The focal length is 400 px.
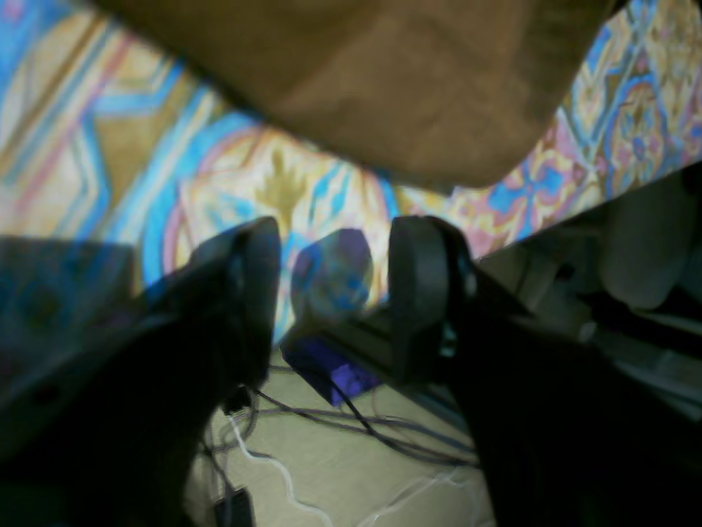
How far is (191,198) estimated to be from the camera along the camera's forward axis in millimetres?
97

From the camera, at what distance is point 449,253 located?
0.09m

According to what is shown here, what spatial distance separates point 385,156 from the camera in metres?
0.13

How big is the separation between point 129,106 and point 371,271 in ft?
0.27

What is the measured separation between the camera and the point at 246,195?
0.11 m

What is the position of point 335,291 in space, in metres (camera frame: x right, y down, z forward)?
(-0.005, 0.009, 0.130)

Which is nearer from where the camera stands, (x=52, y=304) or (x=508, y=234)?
(x=52, y=304)

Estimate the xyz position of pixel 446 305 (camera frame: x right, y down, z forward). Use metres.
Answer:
(0.020, 0.009, 0.085)

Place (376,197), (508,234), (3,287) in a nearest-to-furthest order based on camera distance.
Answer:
1. (3,287)
2. (376,197)
3. (508,234)

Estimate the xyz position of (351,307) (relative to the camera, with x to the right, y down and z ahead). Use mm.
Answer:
(0, 15, 135)

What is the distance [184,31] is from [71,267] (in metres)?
0.06

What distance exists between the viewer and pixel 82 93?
0.08 m

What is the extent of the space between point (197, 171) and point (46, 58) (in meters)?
0.04

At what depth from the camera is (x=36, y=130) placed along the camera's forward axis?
0.257ft

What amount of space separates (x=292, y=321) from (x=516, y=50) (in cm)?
13.6

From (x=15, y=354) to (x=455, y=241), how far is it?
0.320 feet

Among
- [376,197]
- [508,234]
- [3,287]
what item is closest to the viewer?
[3,287]

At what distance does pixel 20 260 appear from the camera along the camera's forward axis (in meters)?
0.08

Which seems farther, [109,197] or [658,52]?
[658,52]

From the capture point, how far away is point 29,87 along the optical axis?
0.08m

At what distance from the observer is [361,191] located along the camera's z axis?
0.421 ft
